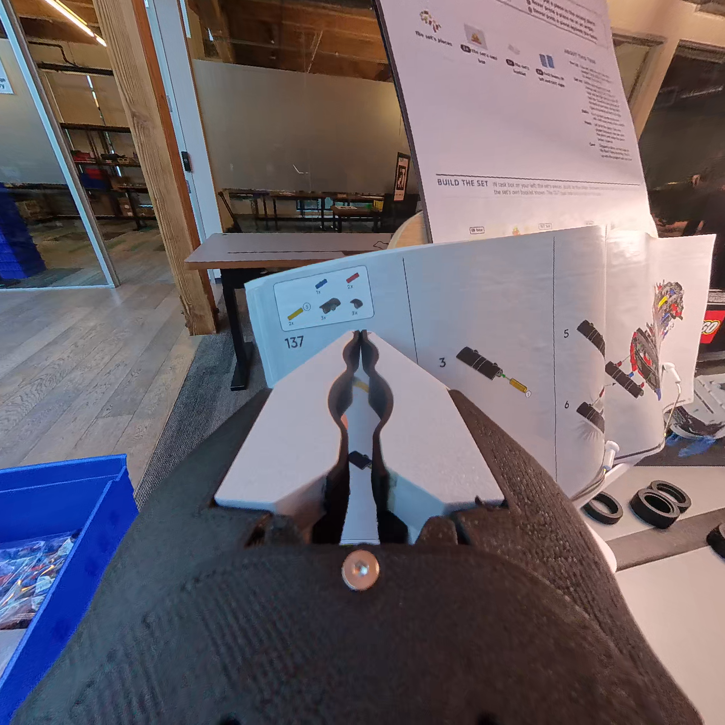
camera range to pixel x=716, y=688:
0.3 meters
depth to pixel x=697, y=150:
3.5 meters
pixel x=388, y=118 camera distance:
3.0 meters
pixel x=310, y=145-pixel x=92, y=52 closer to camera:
Pixel x=310, y=145
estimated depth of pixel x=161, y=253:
4.4 meters
